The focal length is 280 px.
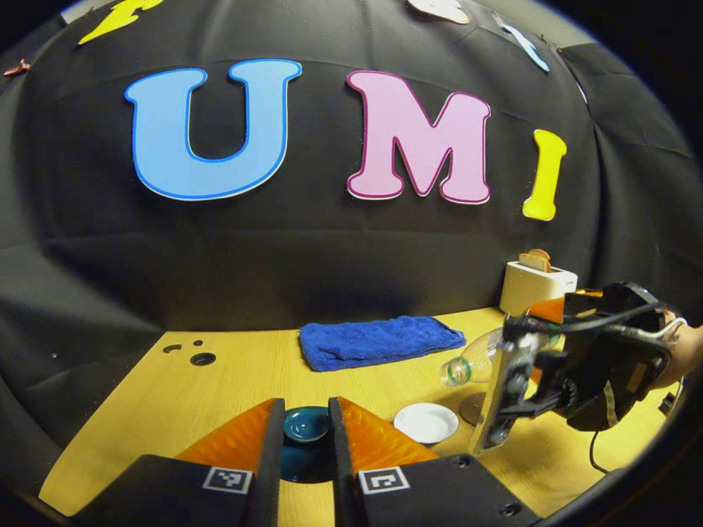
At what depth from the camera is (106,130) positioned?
31.3cm

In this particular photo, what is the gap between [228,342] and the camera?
552 mm

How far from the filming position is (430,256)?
625mm

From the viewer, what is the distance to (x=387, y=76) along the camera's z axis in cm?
44.3

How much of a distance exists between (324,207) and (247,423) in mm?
461

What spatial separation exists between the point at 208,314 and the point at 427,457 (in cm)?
59.1

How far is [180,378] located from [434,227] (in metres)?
0.620

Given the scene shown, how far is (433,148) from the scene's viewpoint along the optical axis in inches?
20.80

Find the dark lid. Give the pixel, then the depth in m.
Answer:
[306,425], 0.111 m

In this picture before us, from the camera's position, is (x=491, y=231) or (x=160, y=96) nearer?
(x=160, y=96)

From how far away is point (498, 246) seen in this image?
67.7 cm

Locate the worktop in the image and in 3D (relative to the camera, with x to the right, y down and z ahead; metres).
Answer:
(232, 380), at (-0.201, 0.232, 0.411)

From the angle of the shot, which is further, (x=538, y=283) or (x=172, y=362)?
(x=538, y=283)

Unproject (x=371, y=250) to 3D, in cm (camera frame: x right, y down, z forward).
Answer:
(4.2, -3.1, 58.1)

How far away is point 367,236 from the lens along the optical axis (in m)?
0.565

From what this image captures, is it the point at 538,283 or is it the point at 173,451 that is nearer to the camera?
the point at 173,451

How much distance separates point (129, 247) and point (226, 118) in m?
0.340

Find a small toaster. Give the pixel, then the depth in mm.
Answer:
(536, 281), 601 mm

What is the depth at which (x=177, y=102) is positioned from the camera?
13.32 inches

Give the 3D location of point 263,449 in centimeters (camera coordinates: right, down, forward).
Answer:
(-3.0, 8.0, 7.9)
